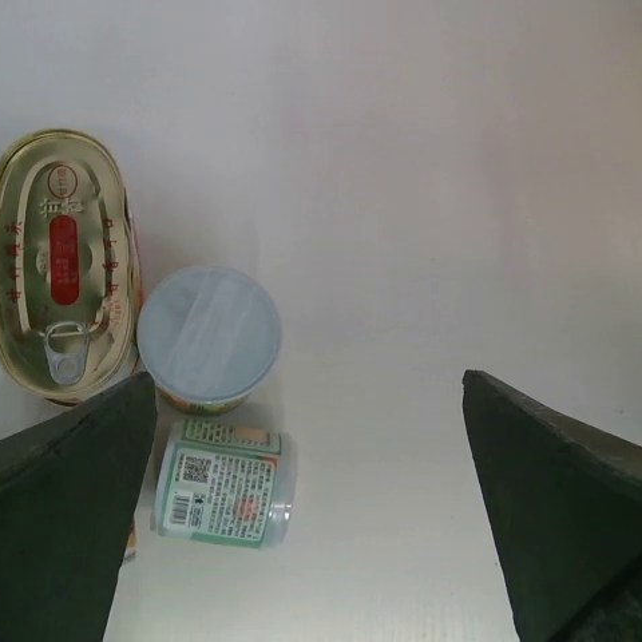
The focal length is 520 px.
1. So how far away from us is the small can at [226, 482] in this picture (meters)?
~0.272 meters
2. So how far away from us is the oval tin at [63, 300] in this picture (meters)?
~0.264 meters
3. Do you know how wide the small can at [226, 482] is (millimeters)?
~71 millimeters
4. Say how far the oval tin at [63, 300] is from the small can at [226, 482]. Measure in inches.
~4.9 inches
